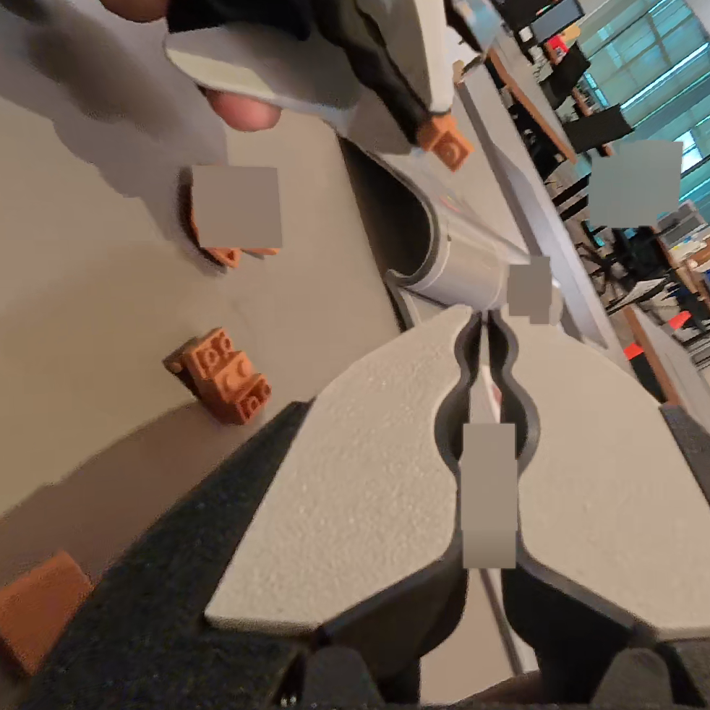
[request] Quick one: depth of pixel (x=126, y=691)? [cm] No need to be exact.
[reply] 6
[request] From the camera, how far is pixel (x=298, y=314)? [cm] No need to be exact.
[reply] 22
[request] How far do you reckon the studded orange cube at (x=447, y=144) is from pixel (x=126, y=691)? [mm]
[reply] 131
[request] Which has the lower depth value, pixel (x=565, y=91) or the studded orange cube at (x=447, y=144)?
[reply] studded orange cube at (x=447, y=144)
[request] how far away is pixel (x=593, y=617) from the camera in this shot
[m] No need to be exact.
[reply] 0.06
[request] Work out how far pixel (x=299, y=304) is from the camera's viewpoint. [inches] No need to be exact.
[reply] 9
